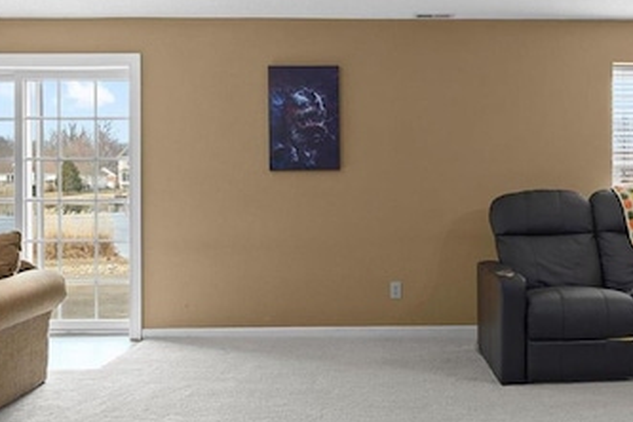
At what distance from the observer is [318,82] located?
5158 millimetres

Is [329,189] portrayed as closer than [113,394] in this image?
No

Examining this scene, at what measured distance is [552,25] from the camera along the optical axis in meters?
4.95

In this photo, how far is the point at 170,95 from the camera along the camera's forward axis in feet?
17.5

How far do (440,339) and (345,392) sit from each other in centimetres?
139

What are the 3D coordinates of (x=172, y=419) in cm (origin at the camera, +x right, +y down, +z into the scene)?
(-70, 103, 365)

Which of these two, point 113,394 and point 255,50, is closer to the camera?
point 113,394

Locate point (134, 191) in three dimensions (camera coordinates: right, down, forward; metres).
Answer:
(-1.31, -0.15, 5.35)

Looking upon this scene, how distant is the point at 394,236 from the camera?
5174mm

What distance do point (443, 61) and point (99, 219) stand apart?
114 inches

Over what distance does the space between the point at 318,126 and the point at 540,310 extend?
2.19m

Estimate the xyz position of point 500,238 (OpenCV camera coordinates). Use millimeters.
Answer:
(1254, 188, 4570)

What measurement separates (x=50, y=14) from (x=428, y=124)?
2837mm

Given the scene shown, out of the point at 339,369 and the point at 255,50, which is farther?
the point at 255,50

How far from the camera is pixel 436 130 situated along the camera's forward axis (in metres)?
5.10

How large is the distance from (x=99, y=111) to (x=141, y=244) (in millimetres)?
1088

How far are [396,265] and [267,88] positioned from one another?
1.64 meters

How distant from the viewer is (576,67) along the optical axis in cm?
494

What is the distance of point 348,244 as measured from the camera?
17.1 ft

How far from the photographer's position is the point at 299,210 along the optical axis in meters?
5.25

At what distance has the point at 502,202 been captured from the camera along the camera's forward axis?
4.63 metres
